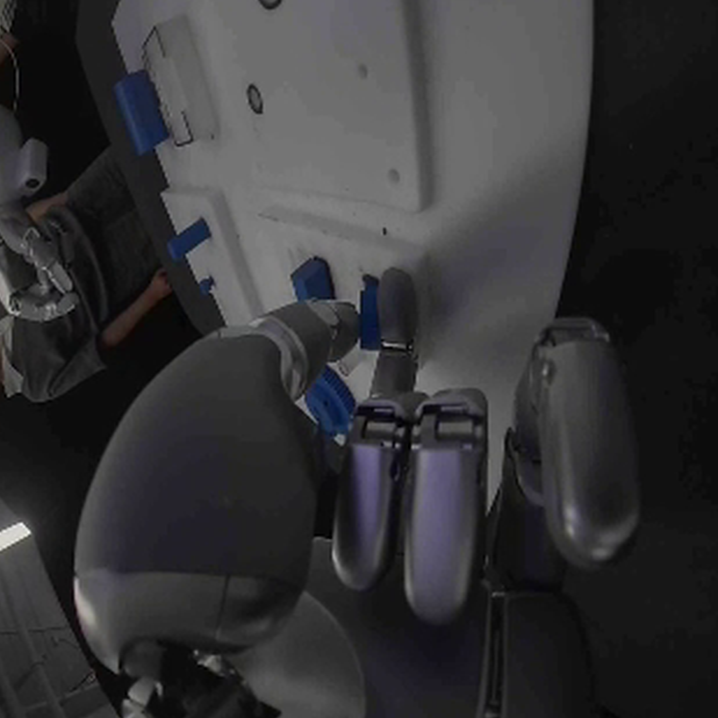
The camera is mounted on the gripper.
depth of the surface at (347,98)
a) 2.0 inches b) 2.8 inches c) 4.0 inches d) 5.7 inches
c)

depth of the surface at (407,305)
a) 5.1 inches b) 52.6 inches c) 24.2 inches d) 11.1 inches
a)

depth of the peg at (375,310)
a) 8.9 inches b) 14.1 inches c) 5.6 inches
c)

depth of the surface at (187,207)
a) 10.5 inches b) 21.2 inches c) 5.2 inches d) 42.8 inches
a)

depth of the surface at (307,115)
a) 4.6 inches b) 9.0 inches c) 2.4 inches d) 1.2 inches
a)

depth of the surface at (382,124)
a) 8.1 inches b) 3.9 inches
b)

